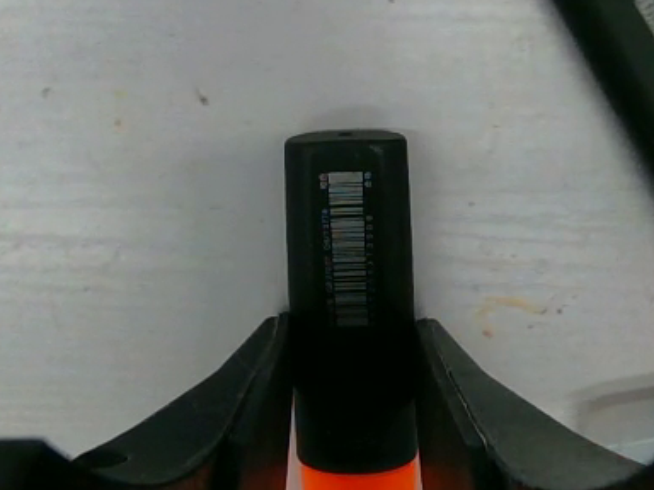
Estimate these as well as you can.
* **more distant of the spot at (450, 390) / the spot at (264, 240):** the spot at (264, 240)
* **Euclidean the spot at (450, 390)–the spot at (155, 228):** 0.074 metres
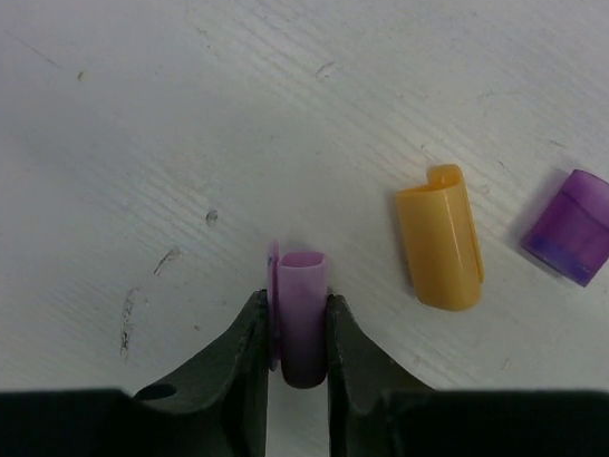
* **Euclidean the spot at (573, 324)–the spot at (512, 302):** 0.024 metres
